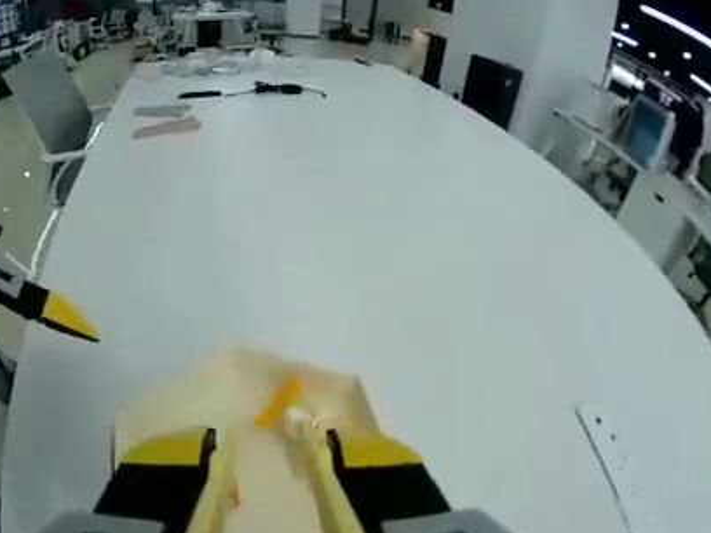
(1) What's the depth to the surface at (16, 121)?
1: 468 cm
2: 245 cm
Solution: 2
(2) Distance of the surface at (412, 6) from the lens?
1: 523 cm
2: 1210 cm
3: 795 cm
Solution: 1
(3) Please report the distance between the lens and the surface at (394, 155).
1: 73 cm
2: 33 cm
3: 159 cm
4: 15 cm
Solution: 1
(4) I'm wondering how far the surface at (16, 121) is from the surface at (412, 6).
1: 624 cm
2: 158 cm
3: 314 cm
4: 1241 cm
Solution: 1
